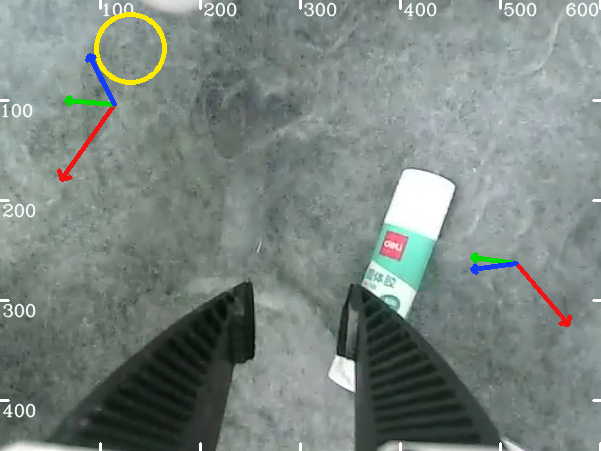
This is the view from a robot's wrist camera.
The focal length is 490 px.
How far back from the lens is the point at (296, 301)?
about 19.6 cm
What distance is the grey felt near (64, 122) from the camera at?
about 19.9 cm
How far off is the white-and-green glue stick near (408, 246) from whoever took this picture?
about 18.2 cm
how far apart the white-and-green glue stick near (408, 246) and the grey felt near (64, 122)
about 14.6 cm
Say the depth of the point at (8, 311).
about 19.5 cm
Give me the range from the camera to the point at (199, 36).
about 20.1 cm
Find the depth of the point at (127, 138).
about 19.9 cm
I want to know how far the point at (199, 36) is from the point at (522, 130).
about 13.6 cm
